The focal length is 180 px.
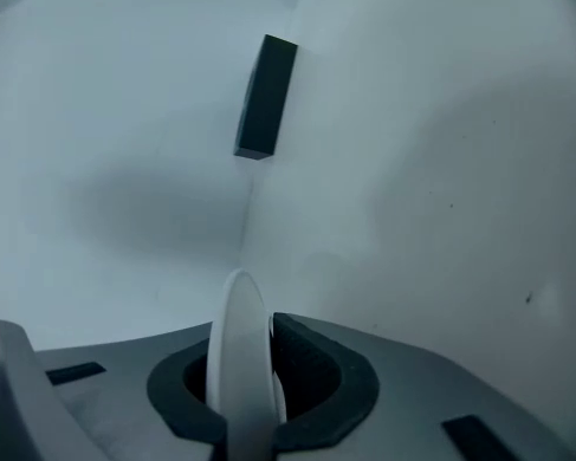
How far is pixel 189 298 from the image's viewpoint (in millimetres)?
488

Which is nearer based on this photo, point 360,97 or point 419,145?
point 419,145

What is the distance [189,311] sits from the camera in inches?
19.64

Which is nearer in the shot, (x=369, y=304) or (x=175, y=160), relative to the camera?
(x=369, y=304)

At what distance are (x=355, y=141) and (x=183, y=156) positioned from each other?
41.0cm

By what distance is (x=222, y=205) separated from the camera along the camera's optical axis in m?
0.46

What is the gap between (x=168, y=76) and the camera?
0.993ft

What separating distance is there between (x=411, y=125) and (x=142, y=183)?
1.699ft

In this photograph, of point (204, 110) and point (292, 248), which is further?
point (204, 110)

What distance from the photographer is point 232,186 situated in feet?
1.48

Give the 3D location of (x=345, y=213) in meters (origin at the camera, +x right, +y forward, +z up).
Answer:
(0.049, 0.150, 0.014)

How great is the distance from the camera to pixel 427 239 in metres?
0.09

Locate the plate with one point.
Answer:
(238, 333)

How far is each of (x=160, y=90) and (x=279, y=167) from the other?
1.249ft

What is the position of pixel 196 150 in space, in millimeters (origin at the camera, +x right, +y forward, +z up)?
(-224, 390, 203)

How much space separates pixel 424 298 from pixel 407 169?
0.08 meters

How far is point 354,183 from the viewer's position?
14.4cm

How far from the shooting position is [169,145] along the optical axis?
1.180 feet
